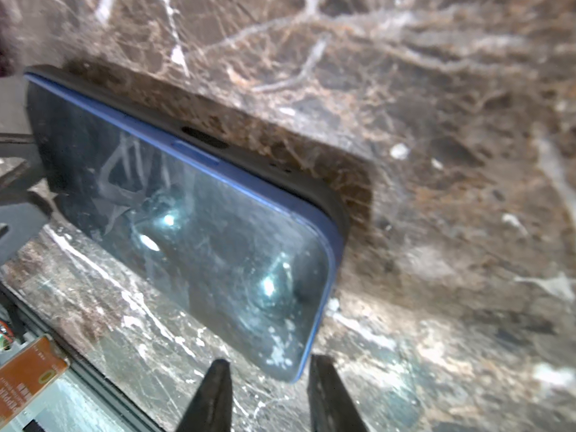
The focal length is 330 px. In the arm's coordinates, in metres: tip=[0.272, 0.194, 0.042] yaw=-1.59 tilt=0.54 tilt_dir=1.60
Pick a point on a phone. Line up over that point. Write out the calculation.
Phone: at (224, 226)
Where the gripper would land: (288, 340)
Gap right in the image ≈ -0.023 m
Gap up in the image ≈ 0.033 m
Image right, in the arm's axes = (cos(yaw), sin(yaw)) = (cos(-1.59), sin(-1.59)) = (-0.019, -1.000)
Image up, in the arm's axes = (-sin(yaw), cos(yaw)) = (1.000, -0.019)
Move = gap right × image right + gap up × image up = -0.023 × (-0.019, -1.000) + 0.033 × (1.000, -0.019) = (0.033, 0.022) m
New position = tip + move = (0.272, 0.194) + (0.033, 0.022) = (0.305, 0.216) m
Distance to move = √(0.033² + 0.022²) = 0.040 m
Lined up before moving (within 0.02 m)? 0.040 ≥ 0.02, so no
